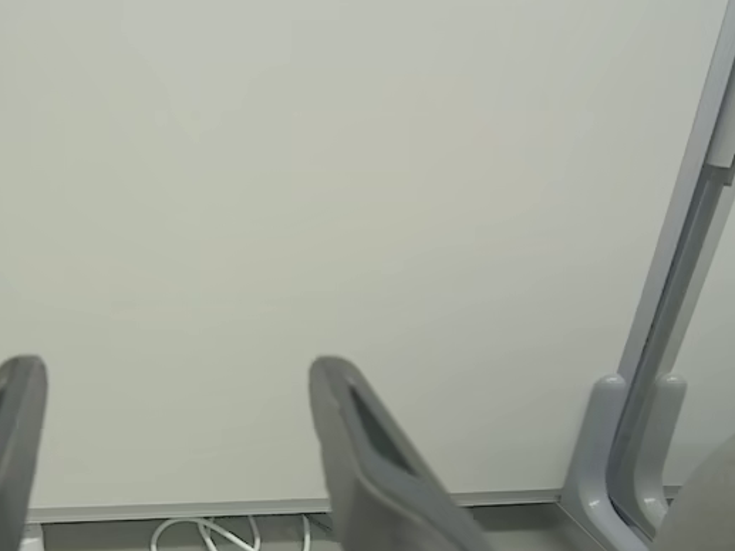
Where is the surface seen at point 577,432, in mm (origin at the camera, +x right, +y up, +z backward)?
(250, -192, -907)

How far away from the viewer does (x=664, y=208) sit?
0.83m

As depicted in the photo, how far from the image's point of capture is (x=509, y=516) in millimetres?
990

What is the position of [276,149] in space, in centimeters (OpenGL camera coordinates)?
(-8.6, 11.9, -66.7)

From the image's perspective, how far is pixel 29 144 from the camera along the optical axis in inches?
23.16

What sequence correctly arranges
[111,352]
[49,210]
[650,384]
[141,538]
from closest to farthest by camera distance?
[49,210]
[111,352]
[141,538]
[650,384]

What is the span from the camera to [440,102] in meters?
0.70

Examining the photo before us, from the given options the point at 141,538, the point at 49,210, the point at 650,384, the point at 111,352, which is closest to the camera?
the point at 49,210

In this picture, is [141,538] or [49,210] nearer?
[49,210]

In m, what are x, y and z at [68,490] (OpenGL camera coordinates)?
(-0.328, -0.242, -0.715)

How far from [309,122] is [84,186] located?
0.718ft

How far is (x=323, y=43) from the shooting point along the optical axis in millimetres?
649

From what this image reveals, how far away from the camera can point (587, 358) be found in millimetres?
871

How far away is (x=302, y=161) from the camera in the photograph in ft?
2.23

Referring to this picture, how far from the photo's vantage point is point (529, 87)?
72.9cm

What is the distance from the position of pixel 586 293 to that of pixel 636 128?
0.18m

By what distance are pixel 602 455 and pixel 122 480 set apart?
1.920 feet

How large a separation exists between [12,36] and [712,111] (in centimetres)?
68.9

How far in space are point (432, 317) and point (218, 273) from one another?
0.24 meters

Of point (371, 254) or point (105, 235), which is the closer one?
point (105, 235)

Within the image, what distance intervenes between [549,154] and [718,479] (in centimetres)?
33.4

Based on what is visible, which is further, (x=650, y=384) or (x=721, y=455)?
(x=650, y=384)

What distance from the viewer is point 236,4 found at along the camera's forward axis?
613 mm
